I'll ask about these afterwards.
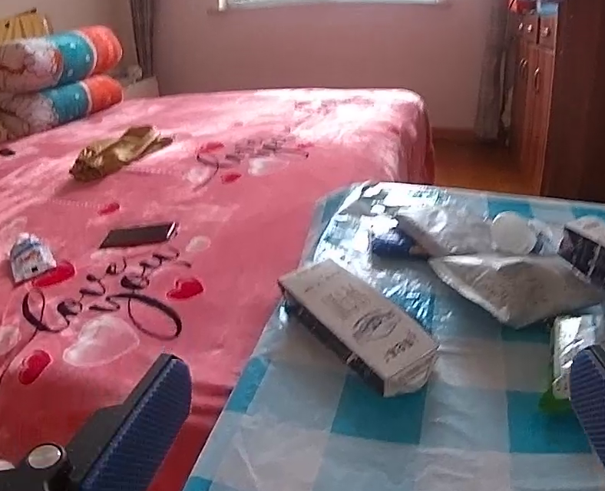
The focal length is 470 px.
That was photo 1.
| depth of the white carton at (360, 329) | 328 millimeters |
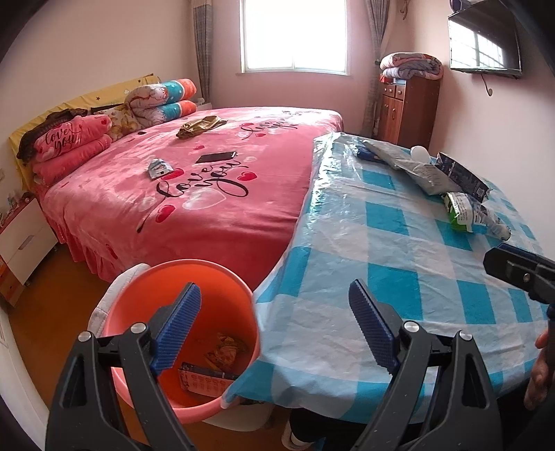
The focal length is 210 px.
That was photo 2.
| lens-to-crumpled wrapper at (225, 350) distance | 362 millimeters |
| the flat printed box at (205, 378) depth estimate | 306 millimeters |
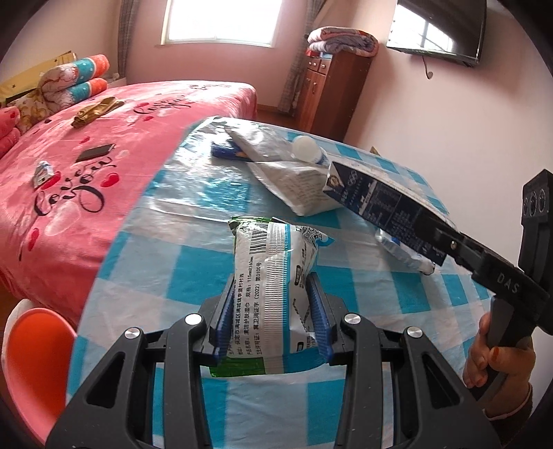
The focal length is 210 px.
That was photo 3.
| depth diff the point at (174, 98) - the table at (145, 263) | 703 millimeters |
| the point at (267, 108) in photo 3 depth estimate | 2385 millimeters |
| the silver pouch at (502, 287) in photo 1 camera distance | 337 millimeters |
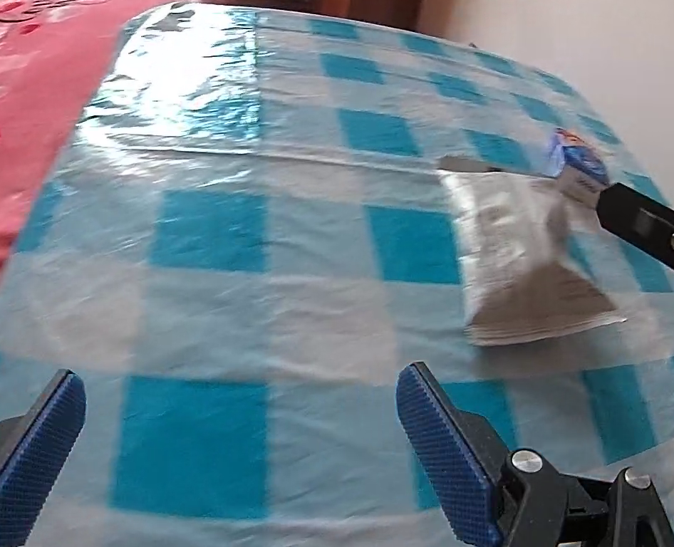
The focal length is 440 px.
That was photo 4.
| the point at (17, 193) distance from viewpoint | 323 millimeters |
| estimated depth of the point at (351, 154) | 282 millimeters |
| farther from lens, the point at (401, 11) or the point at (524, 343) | The point at (401, 11) |
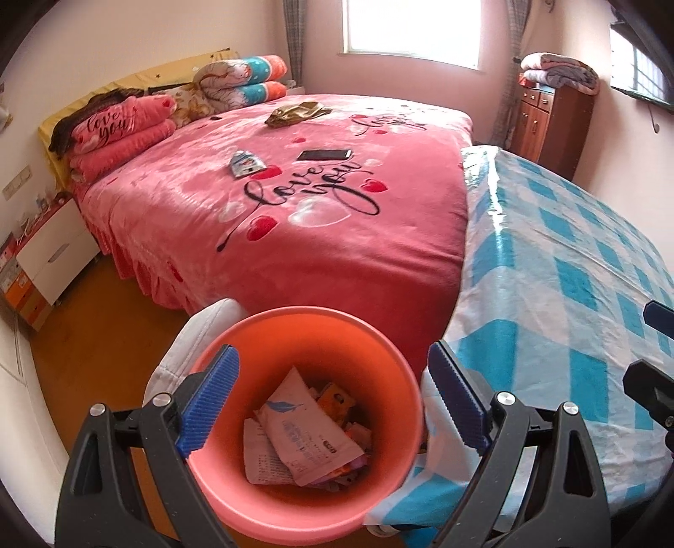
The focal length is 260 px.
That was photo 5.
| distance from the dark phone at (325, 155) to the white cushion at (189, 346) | 562 millimeters |
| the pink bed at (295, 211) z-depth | 417 millimeters |
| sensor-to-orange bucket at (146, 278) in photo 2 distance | 264 millimeters |
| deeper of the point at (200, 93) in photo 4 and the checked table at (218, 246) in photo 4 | The point at (200, 93) in photo 4 |
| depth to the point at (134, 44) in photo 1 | 2899 millimeters |
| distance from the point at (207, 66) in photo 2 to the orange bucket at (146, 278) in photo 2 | 3174 millimeters |
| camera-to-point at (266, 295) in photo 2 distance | 188 millimeters |
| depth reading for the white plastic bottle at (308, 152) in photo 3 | 280 millimeters |
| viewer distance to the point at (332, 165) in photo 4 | 269 millimeters |
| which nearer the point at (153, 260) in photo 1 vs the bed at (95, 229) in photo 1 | The point at (153, 260) in photo 1 |
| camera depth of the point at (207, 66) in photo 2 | 2274 millimeters |
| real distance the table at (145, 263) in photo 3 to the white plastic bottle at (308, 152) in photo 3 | 241 millimeters |
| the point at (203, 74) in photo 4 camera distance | 315 millimeters |
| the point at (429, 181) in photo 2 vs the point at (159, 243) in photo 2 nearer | The point at (429, 181) in photo 2 |
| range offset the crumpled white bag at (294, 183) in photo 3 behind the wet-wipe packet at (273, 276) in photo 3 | 125 millimeters |
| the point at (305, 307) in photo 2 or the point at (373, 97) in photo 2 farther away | The point at (373, 97) in photo 2 |
